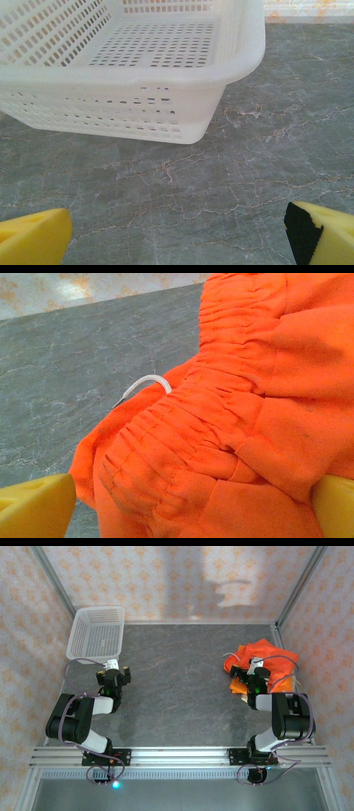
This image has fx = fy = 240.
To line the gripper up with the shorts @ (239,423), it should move two centimetres to the right and two centimetres up.
